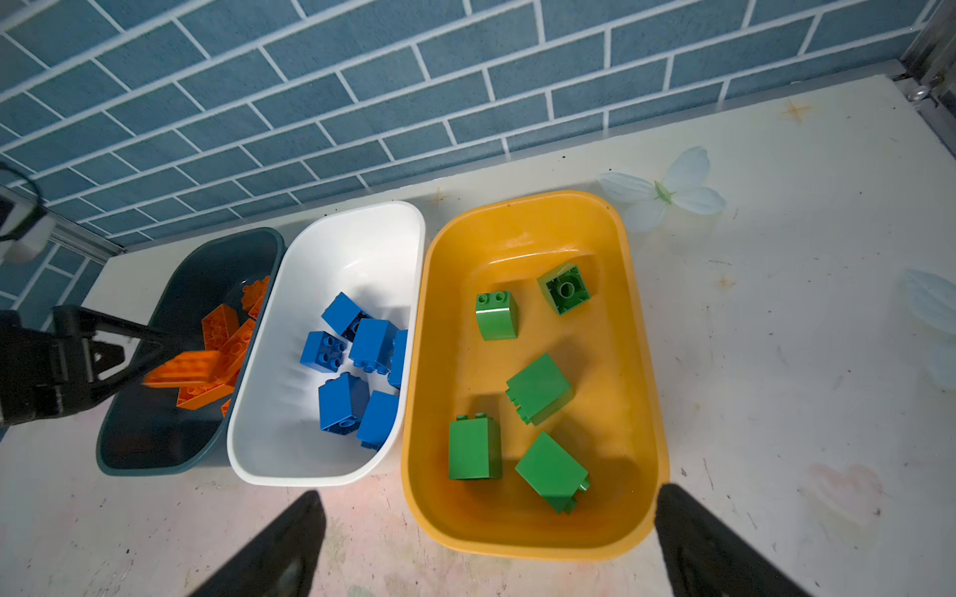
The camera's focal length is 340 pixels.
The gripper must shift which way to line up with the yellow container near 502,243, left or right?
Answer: Right.
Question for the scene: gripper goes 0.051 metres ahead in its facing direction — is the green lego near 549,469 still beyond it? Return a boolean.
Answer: True
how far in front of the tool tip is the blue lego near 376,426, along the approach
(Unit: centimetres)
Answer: 14.9 centimetres.
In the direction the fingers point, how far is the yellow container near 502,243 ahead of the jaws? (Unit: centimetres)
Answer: 26.3 centimetres.
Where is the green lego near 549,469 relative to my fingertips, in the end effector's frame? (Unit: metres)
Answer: Right by 0.045 metres, down by 0.105 metres, forward by 0.098 metres.
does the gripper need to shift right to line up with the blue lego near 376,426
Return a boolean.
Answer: False
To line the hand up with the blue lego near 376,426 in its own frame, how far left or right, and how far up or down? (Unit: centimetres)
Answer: Left by 8.8 centimetres, down by 11.8 centimetres.
